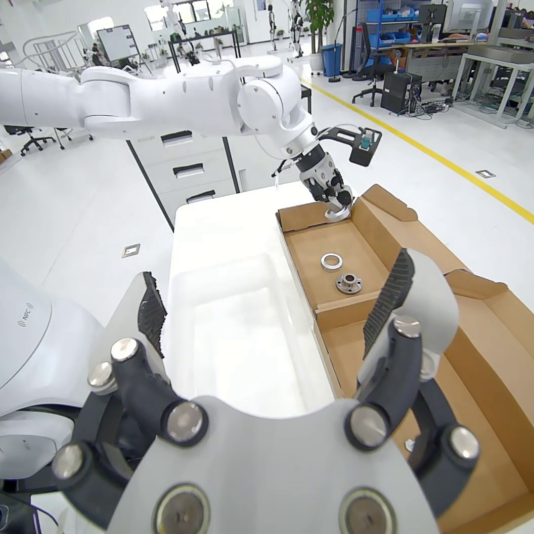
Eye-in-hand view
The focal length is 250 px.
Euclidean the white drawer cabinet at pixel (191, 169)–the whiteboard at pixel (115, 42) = 5.2 m
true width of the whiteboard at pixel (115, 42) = 0.5 m
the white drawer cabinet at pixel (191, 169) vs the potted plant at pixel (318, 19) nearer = the white drawer cabinet
